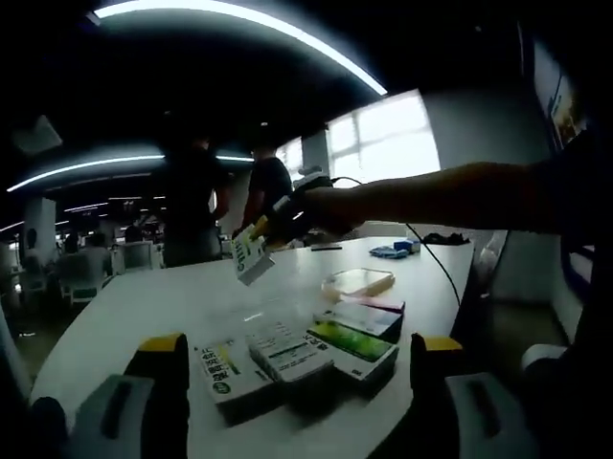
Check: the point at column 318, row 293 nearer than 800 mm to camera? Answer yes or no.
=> Yes.
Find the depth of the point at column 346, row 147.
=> 2681 mm.
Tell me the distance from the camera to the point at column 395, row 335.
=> 264 mm.
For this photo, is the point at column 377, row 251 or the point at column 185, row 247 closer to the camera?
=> The point at column 377, row 251.
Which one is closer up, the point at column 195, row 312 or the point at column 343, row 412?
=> The point at column 343, row 412.
